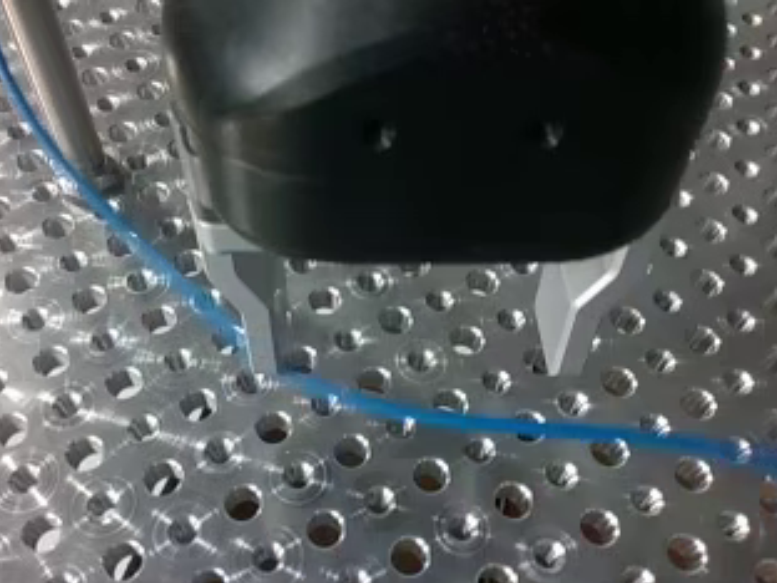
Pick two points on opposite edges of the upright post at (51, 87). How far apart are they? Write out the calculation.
Physical span ≈ 1.0 cm
Endpoints: (37, 93), (75, 80)
Span in the image = sqrt((75 - 37)^2 + (93 - 80)^2) = 40 px
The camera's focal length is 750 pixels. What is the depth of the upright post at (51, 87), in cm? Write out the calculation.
Distance from the camera = focal length * physical span / span in the image = 750 * 1.0 / 40 = 18.8 cm
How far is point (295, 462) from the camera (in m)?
0.183
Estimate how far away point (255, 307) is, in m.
0.151
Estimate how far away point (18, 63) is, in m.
0.254
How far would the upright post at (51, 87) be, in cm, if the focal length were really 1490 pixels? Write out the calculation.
Distance from the camera = focal length * physical span / span in the image = 1490 * 1.0 / 40 = 37.2 cm
